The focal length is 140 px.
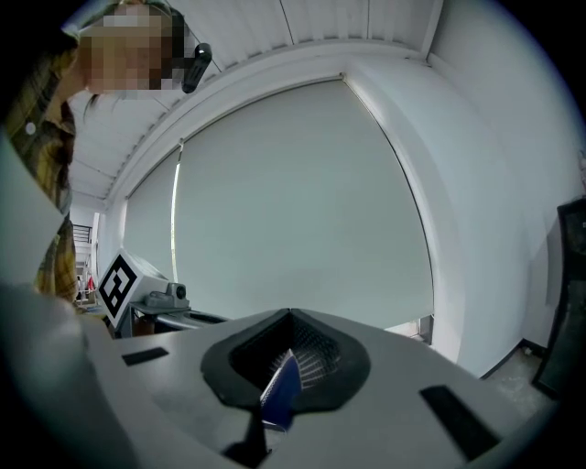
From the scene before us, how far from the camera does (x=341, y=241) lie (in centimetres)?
64.3

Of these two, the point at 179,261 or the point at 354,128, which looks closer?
the point at 354,128

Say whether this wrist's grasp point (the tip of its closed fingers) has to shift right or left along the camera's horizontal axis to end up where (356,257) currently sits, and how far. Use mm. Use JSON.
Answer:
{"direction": "right", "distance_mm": 311}

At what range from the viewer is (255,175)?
2.578 ft

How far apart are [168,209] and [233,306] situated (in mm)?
1032

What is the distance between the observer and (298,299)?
65.8 cm

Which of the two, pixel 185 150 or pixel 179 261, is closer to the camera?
pixel 179 261

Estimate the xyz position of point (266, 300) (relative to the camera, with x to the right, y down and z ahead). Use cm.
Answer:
(-13.8, 33.8, 69.2)

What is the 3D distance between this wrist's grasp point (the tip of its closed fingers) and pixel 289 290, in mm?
605

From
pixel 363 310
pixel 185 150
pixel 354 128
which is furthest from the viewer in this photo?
pixel 185 150

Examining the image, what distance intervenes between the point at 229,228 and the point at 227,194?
0.743 ft

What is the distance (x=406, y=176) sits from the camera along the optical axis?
1.960ft

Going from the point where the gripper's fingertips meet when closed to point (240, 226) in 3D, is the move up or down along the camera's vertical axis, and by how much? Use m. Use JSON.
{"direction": "up", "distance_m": 0.115}

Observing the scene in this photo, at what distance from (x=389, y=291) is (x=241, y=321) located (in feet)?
2.39

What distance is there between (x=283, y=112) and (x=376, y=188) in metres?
0.85

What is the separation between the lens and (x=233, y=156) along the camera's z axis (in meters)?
0.85

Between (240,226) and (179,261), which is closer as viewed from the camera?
(240,226)

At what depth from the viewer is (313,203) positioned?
2.263 feet

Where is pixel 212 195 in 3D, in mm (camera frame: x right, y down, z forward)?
(-546, -287, 847)

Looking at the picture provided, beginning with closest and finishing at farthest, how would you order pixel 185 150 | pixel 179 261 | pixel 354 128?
1. pixel 354 128
2. pixel 179 261
3. pixel 185 150

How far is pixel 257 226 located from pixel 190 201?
25.22 inches

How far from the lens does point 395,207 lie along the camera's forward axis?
599 mm

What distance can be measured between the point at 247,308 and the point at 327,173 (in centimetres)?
86.5

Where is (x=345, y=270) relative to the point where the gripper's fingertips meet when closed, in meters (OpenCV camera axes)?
(0.259, 0.105, 0.518)

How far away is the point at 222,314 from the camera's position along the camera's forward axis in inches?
29.41

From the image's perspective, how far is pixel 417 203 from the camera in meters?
0.57

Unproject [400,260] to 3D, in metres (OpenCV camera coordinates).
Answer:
(0.526, 0.113, 0.570)
